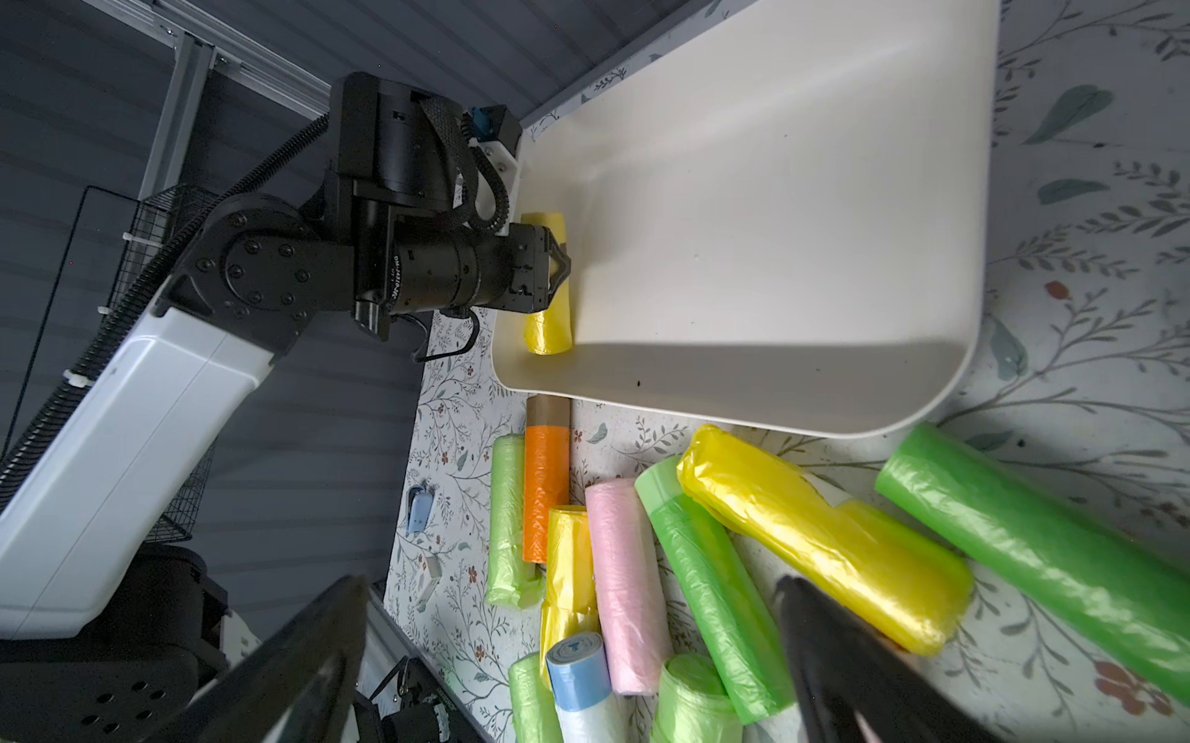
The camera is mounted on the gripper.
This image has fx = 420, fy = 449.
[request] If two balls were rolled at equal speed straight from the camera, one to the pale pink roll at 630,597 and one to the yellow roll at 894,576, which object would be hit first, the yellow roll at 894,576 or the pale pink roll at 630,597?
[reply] the yellow roll
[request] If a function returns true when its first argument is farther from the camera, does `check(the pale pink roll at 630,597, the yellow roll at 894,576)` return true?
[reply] yes
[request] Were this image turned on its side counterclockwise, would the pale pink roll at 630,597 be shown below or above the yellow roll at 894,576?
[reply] below
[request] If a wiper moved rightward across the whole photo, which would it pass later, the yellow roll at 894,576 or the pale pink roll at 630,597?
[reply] the yellow roll
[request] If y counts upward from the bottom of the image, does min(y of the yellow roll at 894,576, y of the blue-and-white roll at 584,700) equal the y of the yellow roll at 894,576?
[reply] no
